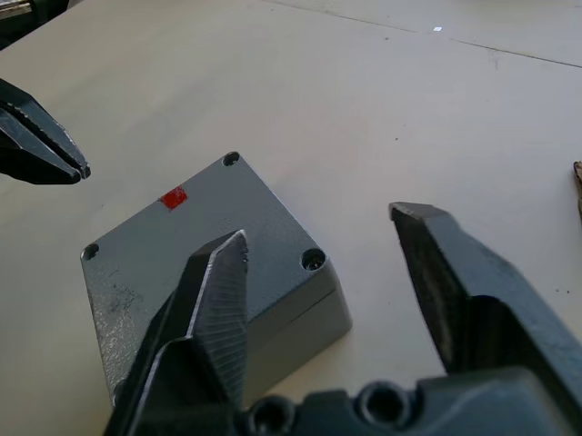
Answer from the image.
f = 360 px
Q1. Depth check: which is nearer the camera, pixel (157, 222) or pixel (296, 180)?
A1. pixel (157, 222)

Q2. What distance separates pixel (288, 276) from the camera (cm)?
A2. 11.3 centimetres

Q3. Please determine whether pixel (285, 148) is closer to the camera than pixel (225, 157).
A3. no

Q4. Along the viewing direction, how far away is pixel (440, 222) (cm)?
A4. 7.8 centimetres

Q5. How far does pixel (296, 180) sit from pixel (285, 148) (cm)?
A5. 2.9 centimetres

